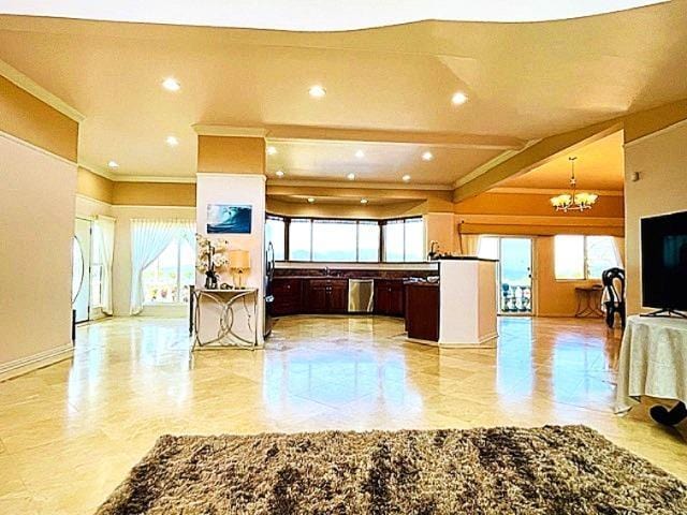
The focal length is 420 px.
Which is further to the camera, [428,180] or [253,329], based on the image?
[428,180]

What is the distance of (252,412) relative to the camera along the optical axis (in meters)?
3.18

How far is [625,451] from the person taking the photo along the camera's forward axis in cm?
252

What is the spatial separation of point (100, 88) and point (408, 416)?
4420 millimetres

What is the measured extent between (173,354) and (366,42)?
4202 millimetres

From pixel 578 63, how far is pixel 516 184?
606 centimetres

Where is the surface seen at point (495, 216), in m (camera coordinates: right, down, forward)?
(3.51, -0.95, 9.80)

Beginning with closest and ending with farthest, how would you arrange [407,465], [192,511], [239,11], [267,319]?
[192,511] → [407,465] → [239,11] → [267,319]

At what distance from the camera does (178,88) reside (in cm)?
436

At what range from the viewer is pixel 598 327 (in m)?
8.20

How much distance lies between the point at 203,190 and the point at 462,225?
6.10m

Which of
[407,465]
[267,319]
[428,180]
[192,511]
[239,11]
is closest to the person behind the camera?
[192,511]

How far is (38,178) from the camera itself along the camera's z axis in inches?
179

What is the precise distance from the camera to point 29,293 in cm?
443

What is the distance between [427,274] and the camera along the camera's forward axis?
9.52m

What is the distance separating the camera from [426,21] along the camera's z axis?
2.82 metres

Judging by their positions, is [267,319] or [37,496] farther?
[267,319]

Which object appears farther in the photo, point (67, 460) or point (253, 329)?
point (253, 329)

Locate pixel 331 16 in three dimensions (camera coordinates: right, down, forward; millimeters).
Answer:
(-87, -1689, 2973)

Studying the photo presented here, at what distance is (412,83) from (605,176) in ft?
19.9

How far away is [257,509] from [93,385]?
2750 mm

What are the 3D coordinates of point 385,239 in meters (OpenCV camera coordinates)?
(1.07, -0.45, 10.71)

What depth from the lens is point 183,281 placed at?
9328 mm
